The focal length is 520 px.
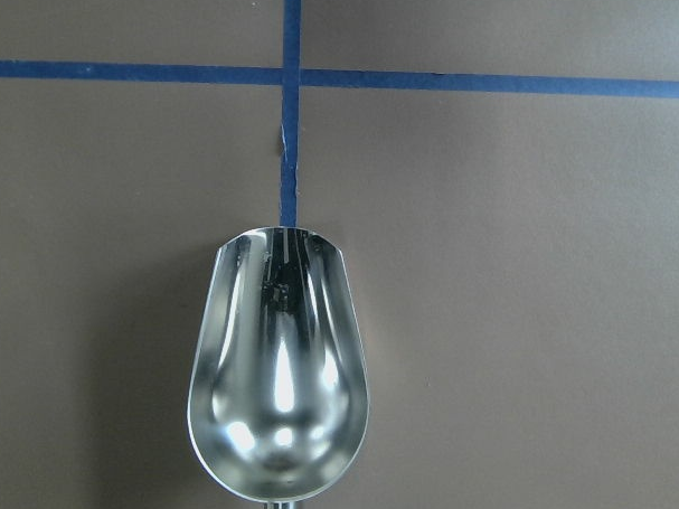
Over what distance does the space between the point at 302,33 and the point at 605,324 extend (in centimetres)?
25.9

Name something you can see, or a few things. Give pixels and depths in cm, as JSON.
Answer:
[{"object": "empty scoop", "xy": [280, 363], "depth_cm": 29.4}]

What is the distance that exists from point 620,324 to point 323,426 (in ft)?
0.642

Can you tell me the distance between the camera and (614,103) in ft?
1.035

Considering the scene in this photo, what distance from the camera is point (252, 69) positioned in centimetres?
30.7

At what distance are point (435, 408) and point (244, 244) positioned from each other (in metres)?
0.156

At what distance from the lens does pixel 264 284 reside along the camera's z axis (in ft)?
0.980

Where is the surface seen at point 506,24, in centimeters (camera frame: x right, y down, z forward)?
(10.1, -13.9, 31.0)

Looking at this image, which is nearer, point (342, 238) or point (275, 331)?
point (275, 331)

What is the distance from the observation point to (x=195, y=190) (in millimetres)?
310

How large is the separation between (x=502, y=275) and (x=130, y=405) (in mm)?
242

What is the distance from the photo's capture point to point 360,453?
1.066 ft

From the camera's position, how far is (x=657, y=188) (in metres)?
0.320

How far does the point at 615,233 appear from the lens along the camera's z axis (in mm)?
321

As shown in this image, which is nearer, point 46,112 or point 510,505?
point 46,112

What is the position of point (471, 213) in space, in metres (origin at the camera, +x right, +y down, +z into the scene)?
(0.081, -0.025, 0.317)

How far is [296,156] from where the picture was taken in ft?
1.020

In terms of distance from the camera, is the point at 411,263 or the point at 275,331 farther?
the point at 411,263
